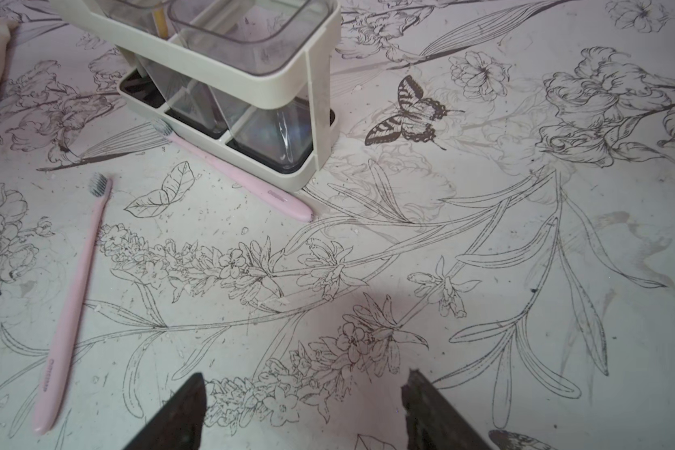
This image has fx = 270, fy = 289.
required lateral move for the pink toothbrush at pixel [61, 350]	Left
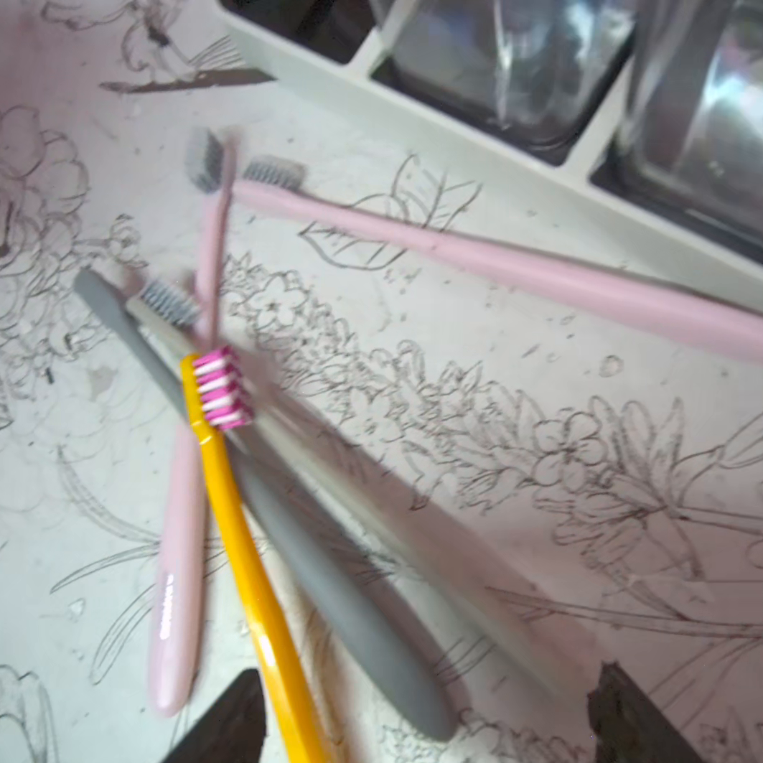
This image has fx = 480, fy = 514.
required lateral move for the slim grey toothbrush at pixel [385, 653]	Left
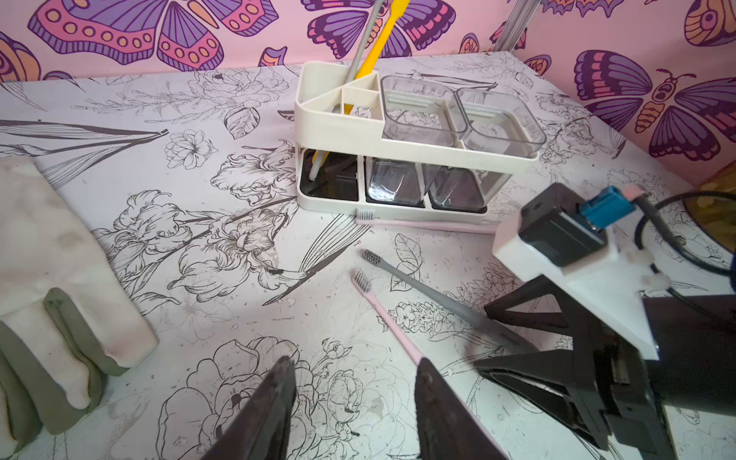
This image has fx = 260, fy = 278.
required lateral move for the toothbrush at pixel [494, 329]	Right
